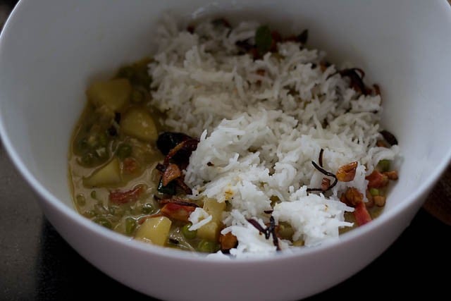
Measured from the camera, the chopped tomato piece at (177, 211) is 42.5 cm away.
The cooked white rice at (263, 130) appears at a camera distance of 45.0 cm.
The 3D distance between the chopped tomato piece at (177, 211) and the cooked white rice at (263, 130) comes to 6.3 cm.
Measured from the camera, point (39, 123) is 43.9 cm away.
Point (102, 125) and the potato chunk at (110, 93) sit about 1.9 cm from each other.
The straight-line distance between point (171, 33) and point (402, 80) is 13.0 cm.
